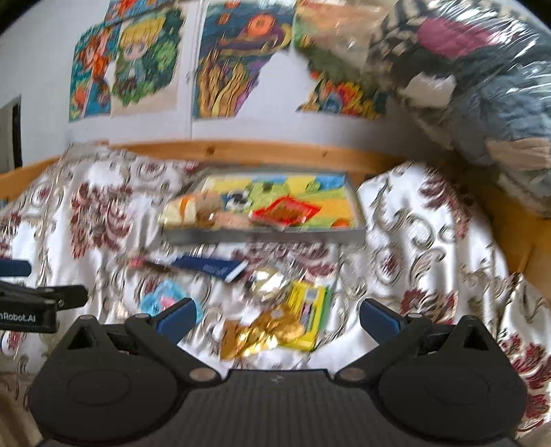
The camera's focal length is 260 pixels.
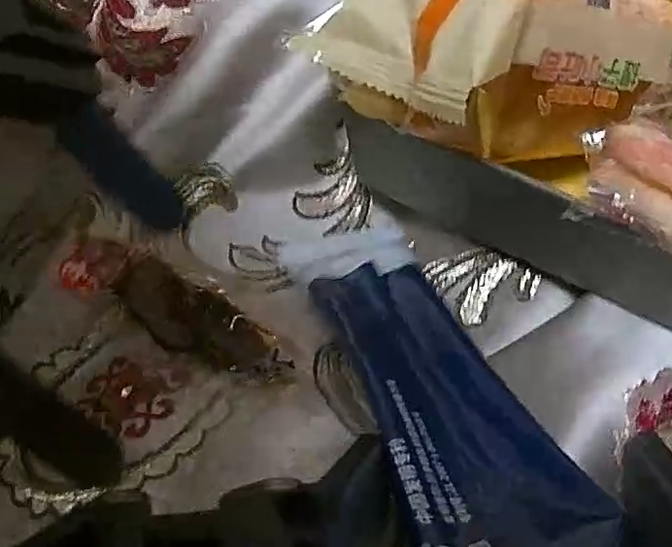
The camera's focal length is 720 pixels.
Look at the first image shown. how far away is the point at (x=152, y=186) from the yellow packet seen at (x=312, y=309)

Approx. 40.5 centimetres

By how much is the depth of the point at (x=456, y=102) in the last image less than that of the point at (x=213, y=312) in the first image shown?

17.3 centimetres

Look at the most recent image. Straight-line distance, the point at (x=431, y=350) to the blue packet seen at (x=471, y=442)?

Approx. 4.2 centimetres

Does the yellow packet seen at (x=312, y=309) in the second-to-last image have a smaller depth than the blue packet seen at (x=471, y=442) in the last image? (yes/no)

No

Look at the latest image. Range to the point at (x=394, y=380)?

Approx. 16.7 centimetres

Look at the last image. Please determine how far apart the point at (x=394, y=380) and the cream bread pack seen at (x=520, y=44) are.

Approx. 9.0 centimetres

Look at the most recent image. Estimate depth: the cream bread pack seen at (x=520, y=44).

Approx. 17.3 centimetres

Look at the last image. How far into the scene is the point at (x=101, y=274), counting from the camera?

Approx. 22.2 centimetres

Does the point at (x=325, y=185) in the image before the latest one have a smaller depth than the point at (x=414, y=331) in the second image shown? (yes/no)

No

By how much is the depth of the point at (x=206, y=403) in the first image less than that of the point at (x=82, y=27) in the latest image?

21.5 centimetres

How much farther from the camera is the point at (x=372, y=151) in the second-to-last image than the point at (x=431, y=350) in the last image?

45.3 centimetres

